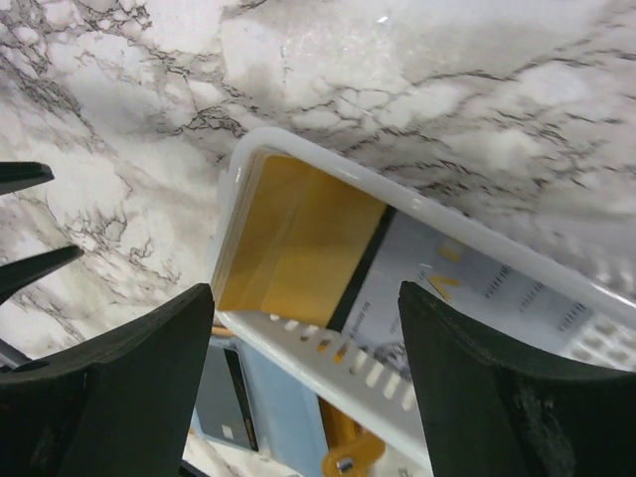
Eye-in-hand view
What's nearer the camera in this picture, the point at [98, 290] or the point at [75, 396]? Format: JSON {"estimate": "point at [75, 396]"}
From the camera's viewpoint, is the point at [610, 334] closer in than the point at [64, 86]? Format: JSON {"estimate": true}
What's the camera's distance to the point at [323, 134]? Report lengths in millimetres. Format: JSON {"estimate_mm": 183}
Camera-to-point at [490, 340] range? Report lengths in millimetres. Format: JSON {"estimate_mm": 87}
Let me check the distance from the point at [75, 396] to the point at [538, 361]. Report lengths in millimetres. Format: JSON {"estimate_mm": 82}
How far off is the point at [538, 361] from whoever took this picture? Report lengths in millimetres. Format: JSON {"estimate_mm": 72}
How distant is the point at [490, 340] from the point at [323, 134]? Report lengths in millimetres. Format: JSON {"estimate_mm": 126}
